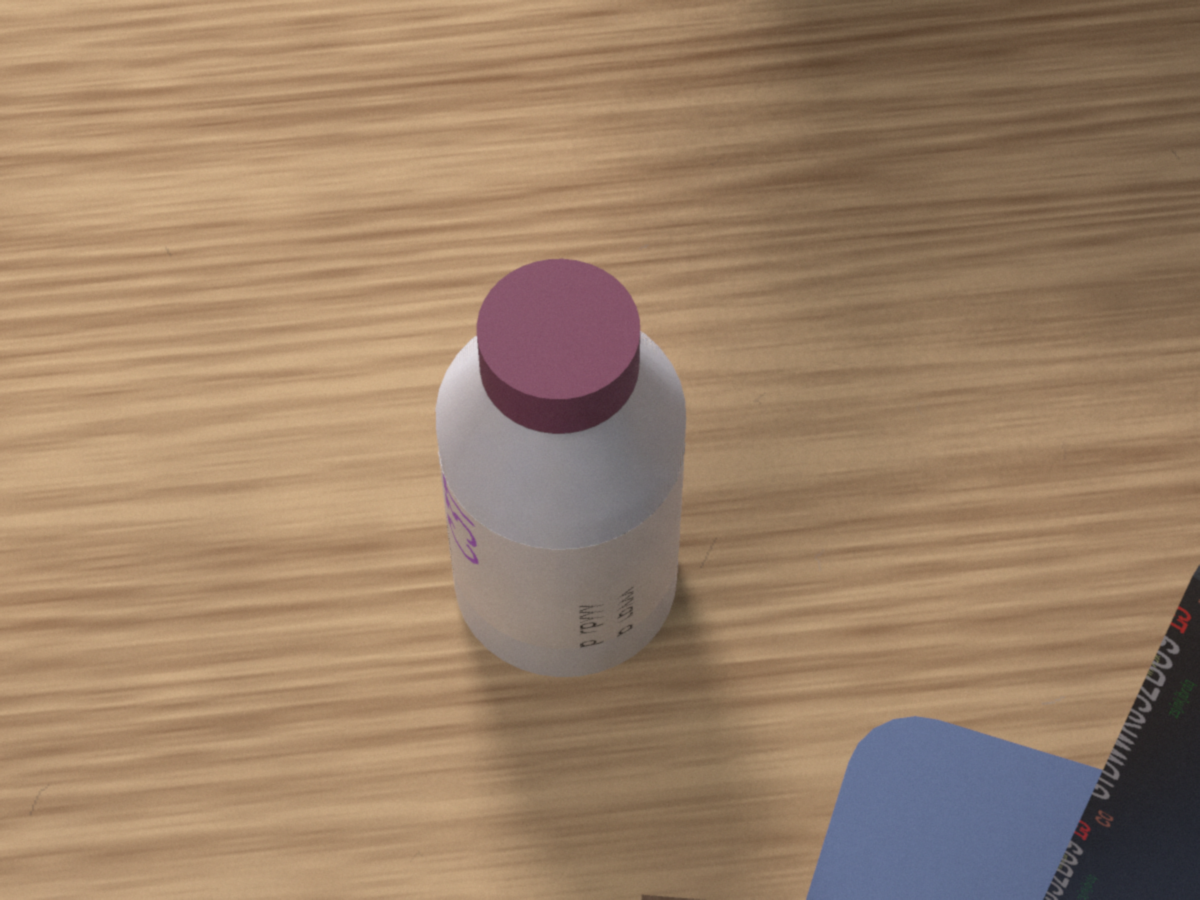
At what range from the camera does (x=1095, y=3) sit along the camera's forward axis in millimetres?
639

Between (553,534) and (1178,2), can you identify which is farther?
(1178,2)

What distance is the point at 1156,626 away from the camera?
1.834 ft

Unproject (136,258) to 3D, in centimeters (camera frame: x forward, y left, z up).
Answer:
(60.4, 10.8, 4.5)

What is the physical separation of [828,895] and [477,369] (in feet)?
0.439

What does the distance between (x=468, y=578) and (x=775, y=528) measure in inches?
3.00

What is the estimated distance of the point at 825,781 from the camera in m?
0.542

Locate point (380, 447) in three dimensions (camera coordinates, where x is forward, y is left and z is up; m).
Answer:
(0.580, 0.049, 0.001)

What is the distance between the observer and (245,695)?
0.551m

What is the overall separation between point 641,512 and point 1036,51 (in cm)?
19.9

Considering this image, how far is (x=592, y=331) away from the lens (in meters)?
0.473

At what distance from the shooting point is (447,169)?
616 mm

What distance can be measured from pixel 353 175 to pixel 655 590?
0.462ft

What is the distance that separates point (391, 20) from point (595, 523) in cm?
19.5

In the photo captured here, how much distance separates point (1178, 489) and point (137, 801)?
236mm

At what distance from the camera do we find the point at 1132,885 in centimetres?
41.8

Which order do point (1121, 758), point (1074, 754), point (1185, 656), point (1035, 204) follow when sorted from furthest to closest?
1. point (1035, 204)
2. point (1074, 754)
3. point (1121, 758)
4. point (1185, 656)

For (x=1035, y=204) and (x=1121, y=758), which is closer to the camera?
(x=1121, y=758)

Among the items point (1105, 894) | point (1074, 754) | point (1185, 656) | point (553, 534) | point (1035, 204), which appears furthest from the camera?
point (1035, 204)

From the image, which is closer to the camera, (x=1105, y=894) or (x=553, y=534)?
(x=1105, y=894)

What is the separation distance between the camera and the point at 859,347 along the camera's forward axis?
592mm

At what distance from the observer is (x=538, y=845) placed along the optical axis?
535 millimetres

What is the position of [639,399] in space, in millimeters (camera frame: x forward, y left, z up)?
(486, -7, 9)
